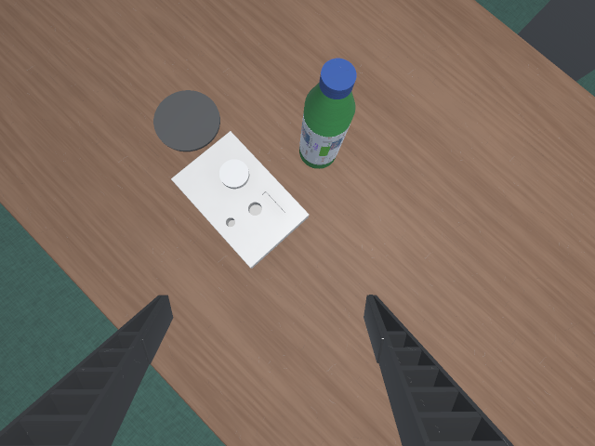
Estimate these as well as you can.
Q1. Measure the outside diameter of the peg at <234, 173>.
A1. ~36 mm

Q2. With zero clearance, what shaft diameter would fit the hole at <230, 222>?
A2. ~11 mm

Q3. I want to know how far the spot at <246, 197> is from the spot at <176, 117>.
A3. ~151 mm

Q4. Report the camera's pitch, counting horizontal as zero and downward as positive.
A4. ~80°

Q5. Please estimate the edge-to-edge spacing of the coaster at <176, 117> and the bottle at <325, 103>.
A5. ~111 mm

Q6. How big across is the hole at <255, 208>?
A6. ~17 mm

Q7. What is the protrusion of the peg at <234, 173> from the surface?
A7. ~7 mm

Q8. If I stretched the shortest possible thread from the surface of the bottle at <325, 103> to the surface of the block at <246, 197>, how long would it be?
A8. ~47 mm

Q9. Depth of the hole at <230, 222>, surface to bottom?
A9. ~16 mm

